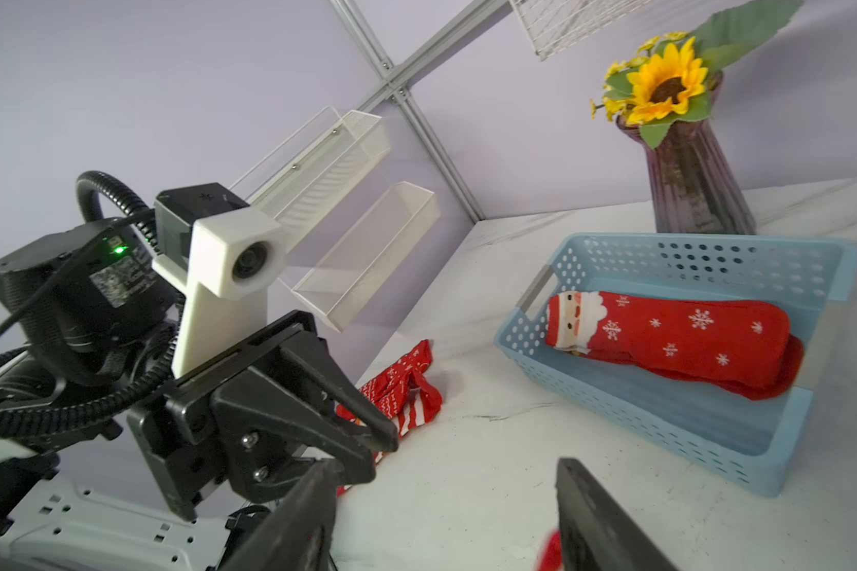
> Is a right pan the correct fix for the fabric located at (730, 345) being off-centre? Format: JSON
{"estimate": "yes"}
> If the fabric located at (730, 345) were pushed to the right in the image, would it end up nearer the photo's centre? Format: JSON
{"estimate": "no"}
